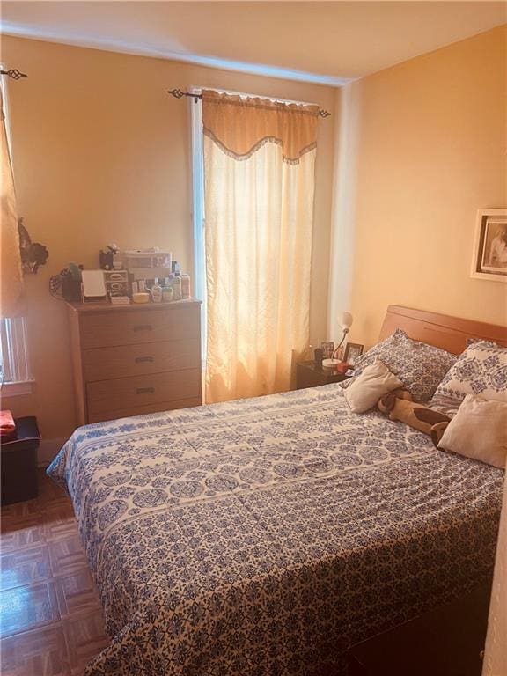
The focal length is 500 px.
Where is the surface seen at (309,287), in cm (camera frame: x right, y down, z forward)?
(45, -40, 396)

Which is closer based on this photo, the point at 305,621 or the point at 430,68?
the point at 305,621

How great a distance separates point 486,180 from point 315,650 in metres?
2.49

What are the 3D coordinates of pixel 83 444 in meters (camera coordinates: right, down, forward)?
(-0.80, 0.50, 2.33)

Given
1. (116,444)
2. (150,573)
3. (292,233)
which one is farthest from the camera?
(292,233)

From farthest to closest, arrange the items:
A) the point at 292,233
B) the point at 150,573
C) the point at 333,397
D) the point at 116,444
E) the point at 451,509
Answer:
the point at 292,233 → the point at 333,397 → the point at 116,444 → the point at 451,509 → the point at 150,573

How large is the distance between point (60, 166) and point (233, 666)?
9.27 feet

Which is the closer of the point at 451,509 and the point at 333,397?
the point at 451,509

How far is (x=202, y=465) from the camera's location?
6.91 ft

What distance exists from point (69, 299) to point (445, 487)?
2.35m

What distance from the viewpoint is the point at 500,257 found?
272cm

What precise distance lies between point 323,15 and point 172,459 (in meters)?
2.26

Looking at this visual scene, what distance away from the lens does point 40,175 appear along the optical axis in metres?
3.01

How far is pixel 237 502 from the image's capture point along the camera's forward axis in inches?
72.4

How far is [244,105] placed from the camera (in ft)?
11.2

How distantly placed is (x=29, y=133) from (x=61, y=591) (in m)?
2.50

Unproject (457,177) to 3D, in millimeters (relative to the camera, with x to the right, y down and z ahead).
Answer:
(1206, -951, 2936)

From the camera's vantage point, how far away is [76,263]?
3156 millimetres

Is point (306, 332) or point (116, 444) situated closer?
point (116, 444)

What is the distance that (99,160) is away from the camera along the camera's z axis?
3.15 m

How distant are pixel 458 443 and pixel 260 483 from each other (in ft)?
3.05

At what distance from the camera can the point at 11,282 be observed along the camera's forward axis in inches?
114

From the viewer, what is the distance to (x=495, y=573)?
0.61 meters
